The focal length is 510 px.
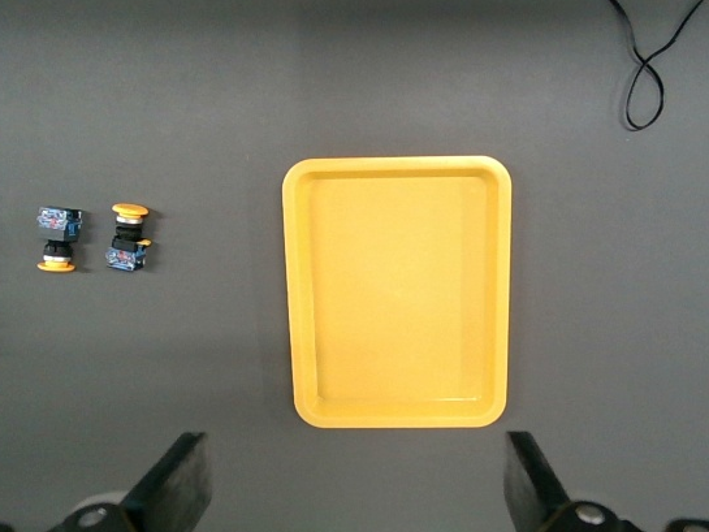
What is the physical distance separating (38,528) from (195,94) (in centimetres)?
65.3

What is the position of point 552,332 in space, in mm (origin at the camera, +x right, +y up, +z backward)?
(250, -84, -623)

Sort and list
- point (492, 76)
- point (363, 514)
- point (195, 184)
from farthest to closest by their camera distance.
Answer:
point (363, 514)
point (195, 184)
point (492, 76)

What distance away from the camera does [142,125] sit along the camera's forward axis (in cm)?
63.0

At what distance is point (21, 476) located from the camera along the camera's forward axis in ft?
2.382

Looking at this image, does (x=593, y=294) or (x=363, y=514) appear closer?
(x=593, y=294)

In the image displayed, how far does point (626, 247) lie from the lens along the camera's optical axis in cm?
59.8

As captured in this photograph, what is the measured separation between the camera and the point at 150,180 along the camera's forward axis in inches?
25.20

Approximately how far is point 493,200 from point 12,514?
79.9cm

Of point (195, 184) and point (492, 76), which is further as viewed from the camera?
point (195, 184)

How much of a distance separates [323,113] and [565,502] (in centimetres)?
55.5

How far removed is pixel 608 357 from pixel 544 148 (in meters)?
0.276

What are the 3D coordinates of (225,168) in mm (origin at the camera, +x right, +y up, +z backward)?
(-158, 120, -628)

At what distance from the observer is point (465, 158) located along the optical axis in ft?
1.875

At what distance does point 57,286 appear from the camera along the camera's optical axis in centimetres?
67.5

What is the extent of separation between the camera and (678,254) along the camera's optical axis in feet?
1.946

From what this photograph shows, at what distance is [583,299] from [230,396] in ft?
1.554

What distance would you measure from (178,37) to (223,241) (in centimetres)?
24.7

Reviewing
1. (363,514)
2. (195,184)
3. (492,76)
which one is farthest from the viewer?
(363,514)

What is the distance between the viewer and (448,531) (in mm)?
682

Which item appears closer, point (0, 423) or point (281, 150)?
point (281, 150)

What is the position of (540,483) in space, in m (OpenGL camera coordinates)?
(0.044, -0.051, -0.115)

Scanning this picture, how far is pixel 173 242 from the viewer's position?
0.650 m
